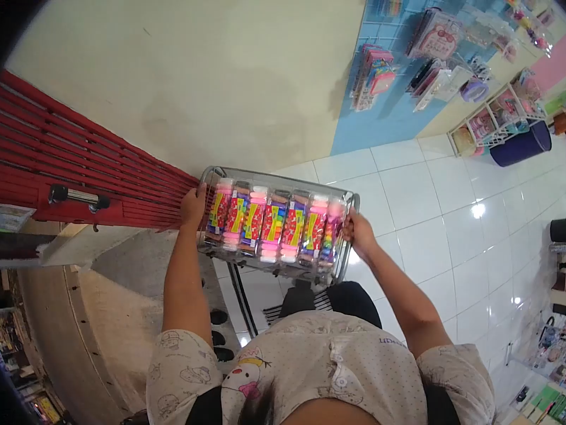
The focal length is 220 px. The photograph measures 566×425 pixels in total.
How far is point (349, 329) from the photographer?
27.4 cm

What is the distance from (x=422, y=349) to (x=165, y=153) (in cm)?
99.7

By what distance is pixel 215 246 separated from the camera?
2.063 ft

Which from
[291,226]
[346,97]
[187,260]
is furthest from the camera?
[346,97]

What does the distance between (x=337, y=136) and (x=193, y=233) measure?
34.33 inches

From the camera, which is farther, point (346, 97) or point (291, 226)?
point (346, 97)

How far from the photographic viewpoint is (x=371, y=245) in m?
0.458

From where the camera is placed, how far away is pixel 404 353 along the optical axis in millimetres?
201

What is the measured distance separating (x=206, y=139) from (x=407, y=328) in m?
0.887

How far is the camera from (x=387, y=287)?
40.1 cm

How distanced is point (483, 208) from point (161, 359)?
2.062 metres

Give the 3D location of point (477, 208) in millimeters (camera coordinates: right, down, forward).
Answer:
(1527, -50, 1206)

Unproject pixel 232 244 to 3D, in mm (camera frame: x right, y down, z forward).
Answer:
(-148, 93, 623)

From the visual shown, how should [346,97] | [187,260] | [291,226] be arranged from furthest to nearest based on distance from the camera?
[346,97], [291,226], [187,260]

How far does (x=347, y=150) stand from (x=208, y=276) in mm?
1230

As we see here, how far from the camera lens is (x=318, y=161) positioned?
134.8cm

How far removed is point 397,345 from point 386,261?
221 millimetres

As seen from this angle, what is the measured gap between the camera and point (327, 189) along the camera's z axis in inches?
23.64

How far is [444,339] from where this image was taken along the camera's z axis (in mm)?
259

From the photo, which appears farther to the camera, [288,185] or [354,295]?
[354,295]

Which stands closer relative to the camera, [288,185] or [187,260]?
[187,260]

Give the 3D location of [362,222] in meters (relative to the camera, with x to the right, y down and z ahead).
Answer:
(0.189, 0.023, 0.495)

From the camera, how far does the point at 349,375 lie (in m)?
0.183
